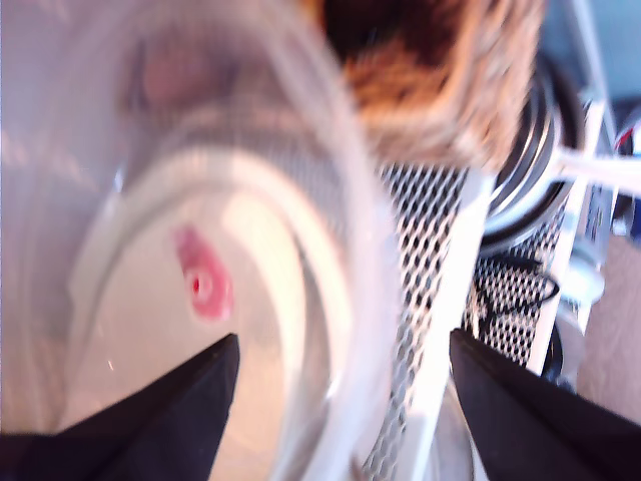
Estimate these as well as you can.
As seen in the photo, which lies farther from the camera: the lid near [199, 251] or the surface at [505, 47]? Reply in plain English.
Answer: Comparing how far the lid near [199, 251] and the surface at [505, 47] are from the camera, the farther is the lid near [199, 251].
Could you check which is nearer to the camera, the surface at [87, 90] or the surface at [284, 302]? Reply in plain English.
Answer: Of the surface at [87, 90] and the surface at [284, 302], nearest the camera position is the surface at [284, 302].
Range to the surface at [405, 209]? Roughly is fine. Reply in plain English.
Answer: Looking through the camera, the surface at [405, 209] is about 33cm away.
What's the z-distance of the surface at [501, 85] from the camera? Roughly is fine. Reply in plain English.
Answer: The surface at [501, 85] appears at a camera distance of 24cm.
What is the distance between the camera and the surface at [298, 377]? Roughly is fine. Reply in plain English.
Answer: Seen from the camera, the surface at [298, 377] lies at a depth of 21cm.
Could you work out the distance between the lid near [199, 251] and the surface at [501, 85]? Roughly is fine. Reply in plain English.
Answer: As the crow flies, the lid near [199, 251] to the surface at [501, 85] is 20cm.
Could you work out the distance between the surface at [405, 209] and the surface at [298, 377]? Roughly is fine. Reply in plain English.
Answer: Straight-line distance, the surface at [405, 209] to the surface at [298, 377]: 16cm.
What's the depth of the surface at [523, 287] in this frame? Roughly is fine. Reply in plain English.
Answer: From where the picture was taken, the surface at [523, 287] is about 56cm away.
